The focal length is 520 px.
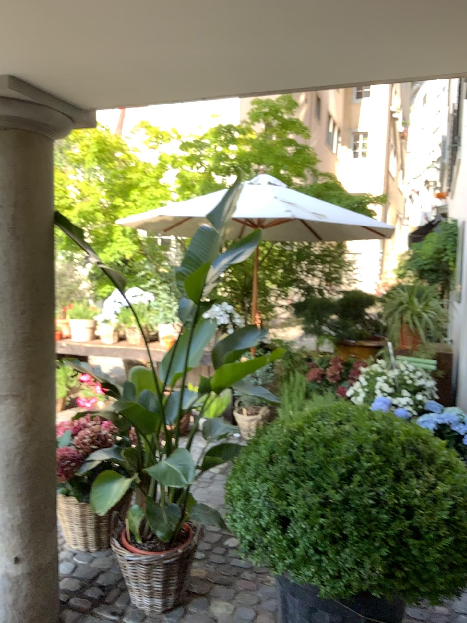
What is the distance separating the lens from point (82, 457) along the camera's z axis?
257 cm

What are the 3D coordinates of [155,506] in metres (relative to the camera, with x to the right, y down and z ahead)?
(-0.34, 0.85, 2.24)

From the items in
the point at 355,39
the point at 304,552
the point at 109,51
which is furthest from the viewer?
the point at 304,552

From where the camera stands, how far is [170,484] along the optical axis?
2186mm

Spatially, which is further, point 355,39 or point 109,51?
point 109,51

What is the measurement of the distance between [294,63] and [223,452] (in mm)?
1540

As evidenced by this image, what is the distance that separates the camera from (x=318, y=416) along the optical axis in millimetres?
2035

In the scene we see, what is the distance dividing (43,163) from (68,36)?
69 cm

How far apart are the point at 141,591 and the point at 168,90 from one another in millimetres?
2079

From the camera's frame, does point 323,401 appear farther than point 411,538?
Yes

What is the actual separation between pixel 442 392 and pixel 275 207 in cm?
227

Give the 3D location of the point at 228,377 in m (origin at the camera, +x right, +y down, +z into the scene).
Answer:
(-0.02, 0.27, 2.11)

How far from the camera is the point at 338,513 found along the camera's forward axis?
166cm

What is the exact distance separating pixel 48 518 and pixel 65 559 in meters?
0.71

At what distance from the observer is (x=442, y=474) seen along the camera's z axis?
1796 millimetres

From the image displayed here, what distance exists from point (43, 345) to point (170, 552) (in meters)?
1.04

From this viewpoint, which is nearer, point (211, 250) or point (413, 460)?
point (413, 460)

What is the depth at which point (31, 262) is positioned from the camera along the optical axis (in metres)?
2.03

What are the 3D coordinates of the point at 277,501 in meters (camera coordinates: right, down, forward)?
(0.14, 0.65, 1.76)

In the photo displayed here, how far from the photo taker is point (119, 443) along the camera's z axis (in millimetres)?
2424

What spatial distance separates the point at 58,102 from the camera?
2.00 metres

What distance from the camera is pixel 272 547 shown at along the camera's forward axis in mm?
1763

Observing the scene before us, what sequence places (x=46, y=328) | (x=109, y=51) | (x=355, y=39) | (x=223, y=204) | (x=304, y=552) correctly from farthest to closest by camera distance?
(x=223, y=204) > (x=46, y=328) > (x=304, y=552) > (x=109, y=51) > (x=355, y=39)
